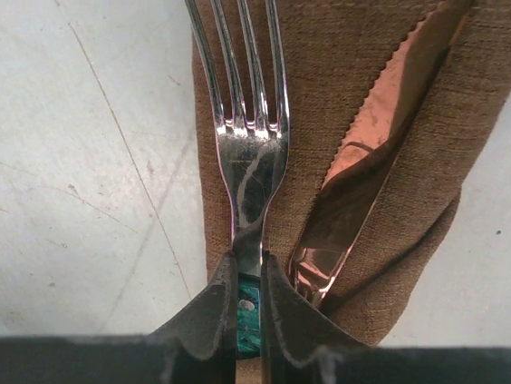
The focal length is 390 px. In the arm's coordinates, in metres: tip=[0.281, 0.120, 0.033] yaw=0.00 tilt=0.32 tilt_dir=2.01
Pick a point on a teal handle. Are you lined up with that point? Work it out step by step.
Teal handle: pixel (250, 288)
Going straight down, the gripper lands at: (259, 225)
Gap right in the image ≈ 0.001 m
Gap up in the image ≈ -0.004 m
Image right, in the arm's axes = (cos(yaw), sin(yaw)) = (cos(0.00), sin(0.00)) = (1.000, 0.000)
Image up, in the arm's axes = (-sin(yaw), cos(yaw)) = (0.000, 1.000)
Move = gap right × image right + gap up × image up = 0.001 × (1.000, 0.000) + (-0.004) × (0.000, 1.000) = (0.001, -0.004) m
New position = tip + move = (0.281, 0.120) + (0.001, -0.004) = (0.282, 0.116) m
Distance to move = √(0.001² + (-0.004)²) = 0.004 m
Lined up (within 0.02 m)? 0.004 < 0.02, so yes
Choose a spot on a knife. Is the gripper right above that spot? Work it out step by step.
Knife: pixel (371, 145)
Going straight down, the gripper lands at: (259, 225)
Gap right in the image ≈ 0.038 m
Gap up in the image ≈ 0.047 m
Image right, in the arm's axes = (cos(yaw), sin(yaw)) = (cos(0.00), sin(0.00)) = (1.000, 0.000)
Image up, in the arm's axes = (-sin(yaw), cos(yaw)) = (0.000, 1.000)
Move = gap right × image right + gap up × image up = 0.038 × (1.000, 0.000) + 0.047 × (0.000, 1.000) = (0.038, 0.047) m
New position = tip + move = (0.281, 0.120) + (0.038, 0.047) = (0.319, 0.167) m
Distance to move = √(0.038² + 0.047²) = 0.060 m
Lined up (within 0.02 m)? 0.060 ≥ 0.02, so no
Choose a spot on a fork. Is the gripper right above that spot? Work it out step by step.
Fork: pixel (250, 138)
Going straight down, the gripper lands at: (259, 225)
Gap right in the image ≈ 0.000 m
Gap up in the image ≈ 0.049 m
Image right, in the arm's axes = (cos(yaw), sin(yaw)) = (cos(0.00), sin(0.00)) = (1.000, 0.000)
Image up, in the arm's axes = (-sin(yaw), cos(yaw)) = (0.000, 1.000)
Move = gap right × image right + gap up × image up = 0.000 × (1.000, 0.000) + 0.049 × (0.000, 1.000) = (0.000, 0.049) m
New position = tip + move = (0.281, 0.120) + (0.000, 0.049) = (0.281, 0.169) m
Distance to move = √(0.000² + 0.049²) = 0.049 m
Lined up (within 0.02 m)? 0.049 ≥ 0.02, so no
